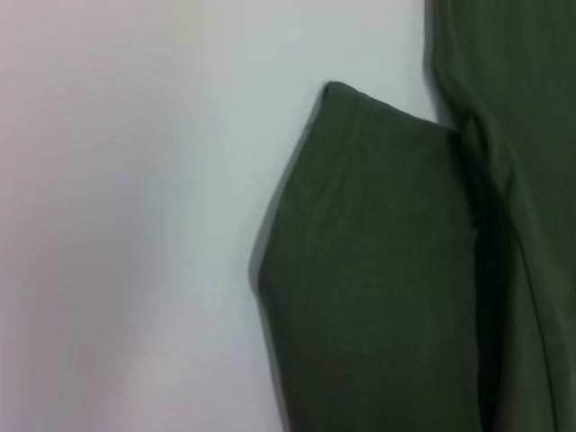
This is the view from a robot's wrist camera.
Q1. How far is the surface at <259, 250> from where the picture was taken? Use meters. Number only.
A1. 0.194

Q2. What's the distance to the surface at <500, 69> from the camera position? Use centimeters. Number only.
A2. 26.1

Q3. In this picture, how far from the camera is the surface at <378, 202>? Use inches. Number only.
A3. 8.6

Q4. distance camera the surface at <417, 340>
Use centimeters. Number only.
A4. 20.6

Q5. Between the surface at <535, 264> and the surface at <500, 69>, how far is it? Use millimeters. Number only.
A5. 98

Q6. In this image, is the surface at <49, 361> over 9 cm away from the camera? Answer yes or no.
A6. Yes

